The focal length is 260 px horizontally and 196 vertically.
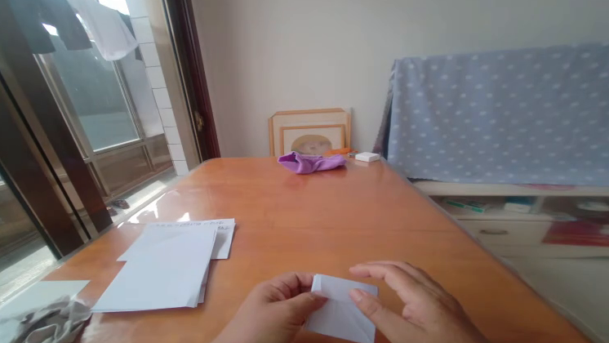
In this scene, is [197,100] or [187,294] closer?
[187,294]

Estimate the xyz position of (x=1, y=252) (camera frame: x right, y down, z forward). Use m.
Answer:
(-2.263, 0.802, 1.568)

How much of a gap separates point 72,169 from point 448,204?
172.1 cm

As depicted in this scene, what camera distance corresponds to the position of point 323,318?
11.40 inches

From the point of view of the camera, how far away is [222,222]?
57.7 centimetres

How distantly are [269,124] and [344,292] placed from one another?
145.6 centimetres

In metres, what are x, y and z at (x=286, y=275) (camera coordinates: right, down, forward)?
(-0.022, 0.164, 0.306)

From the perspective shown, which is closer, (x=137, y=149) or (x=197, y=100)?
(x=197, y=100)

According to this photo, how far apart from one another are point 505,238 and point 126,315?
1.705 meters

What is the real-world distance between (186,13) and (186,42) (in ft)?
0.469

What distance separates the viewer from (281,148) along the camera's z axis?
1.655 meters

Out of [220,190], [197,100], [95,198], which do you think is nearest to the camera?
[95,198]

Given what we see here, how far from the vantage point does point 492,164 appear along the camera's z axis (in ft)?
5.006

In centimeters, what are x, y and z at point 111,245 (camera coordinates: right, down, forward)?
(-43.3, 22.2, 51.5)

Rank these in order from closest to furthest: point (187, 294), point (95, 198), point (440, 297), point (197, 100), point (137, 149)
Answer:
point (440, 297)
point (187, 294)
point (95, 198)
point (197, 100)
point (137, 149)

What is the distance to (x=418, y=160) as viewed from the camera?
1.492 metres

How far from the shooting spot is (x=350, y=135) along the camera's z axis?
1.675 m

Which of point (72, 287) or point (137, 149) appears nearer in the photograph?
point (72, 287)

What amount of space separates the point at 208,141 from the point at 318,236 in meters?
1.101

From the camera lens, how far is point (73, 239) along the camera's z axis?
0.571m

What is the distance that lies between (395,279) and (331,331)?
0.106 meters

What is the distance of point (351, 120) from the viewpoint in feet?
5.391

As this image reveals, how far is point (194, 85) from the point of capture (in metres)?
1.246
